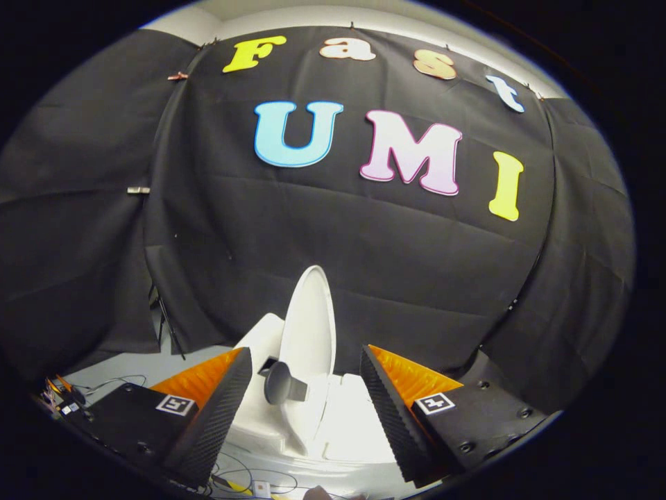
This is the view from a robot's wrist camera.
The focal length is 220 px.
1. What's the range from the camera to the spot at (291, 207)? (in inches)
31.5 in
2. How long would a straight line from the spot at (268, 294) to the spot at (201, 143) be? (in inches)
32.4 in
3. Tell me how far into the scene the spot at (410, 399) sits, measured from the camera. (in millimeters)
75 mm
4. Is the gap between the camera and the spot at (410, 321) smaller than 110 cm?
Yep
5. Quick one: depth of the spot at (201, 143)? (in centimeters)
71.7 cm
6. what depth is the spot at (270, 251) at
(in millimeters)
865 mm
